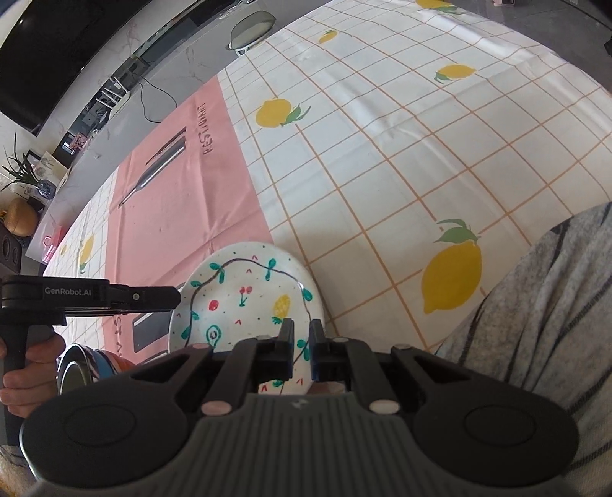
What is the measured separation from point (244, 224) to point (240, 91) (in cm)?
25.7

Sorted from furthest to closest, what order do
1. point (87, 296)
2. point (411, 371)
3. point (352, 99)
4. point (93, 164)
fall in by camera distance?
1. point (93, 164)
2. point (352, 99)
3. point (87, 296)
4. point (411, 371)

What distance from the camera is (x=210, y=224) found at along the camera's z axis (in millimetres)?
291

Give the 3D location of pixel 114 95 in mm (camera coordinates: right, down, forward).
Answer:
(-1205, -1044, 1324)

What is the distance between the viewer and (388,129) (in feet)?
0.770

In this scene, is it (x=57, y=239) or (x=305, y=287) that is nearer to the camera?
(x=305, y=287)

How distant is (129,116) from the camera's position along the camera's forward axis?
1339 mm

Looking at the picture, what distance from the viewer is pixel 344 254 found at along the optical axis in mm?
211

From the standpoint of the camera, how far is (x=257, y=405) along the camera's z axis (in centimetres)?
5.6

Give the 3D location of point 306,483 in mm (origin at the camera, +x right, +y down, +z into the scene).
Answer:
(1, 37, 36)

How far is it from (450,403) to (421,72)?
0.318 m

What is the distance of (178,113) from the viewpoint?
0.473 metres

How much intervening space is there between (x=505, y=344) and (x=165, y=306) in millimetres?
220

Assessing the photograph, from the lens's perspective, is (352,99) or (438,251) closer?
(438,251)

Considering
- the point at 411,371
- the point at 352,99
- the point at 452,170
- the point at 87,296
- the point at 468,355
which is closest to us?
the point at 411,371

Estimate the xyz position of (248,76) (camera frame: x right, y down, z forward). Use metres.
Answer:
(-0.089, -0.299, 0.400)

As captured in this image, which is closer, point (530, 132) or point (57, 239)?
point (530, 132)

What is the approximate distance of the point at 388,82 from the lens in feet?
0.848

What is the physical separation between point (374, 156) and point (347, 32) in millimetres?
277

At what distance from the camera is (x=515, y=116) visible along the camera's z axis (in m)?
0.181

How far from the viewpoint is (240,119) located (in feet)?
1.137

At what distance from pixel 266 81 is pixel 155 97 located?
143.1 cm

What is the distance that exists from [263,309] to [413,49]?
340mm
